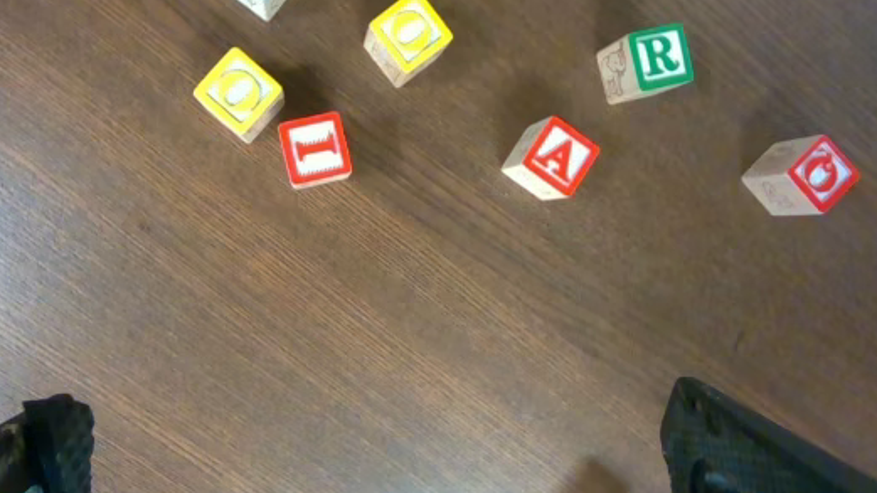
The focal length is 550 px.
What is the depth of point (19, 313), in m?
0.28
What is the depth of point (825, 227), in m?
0.31
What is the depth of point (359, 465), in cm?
29.0
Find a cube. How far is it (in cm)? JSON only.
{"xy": [406, 41], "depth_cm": 26.1}
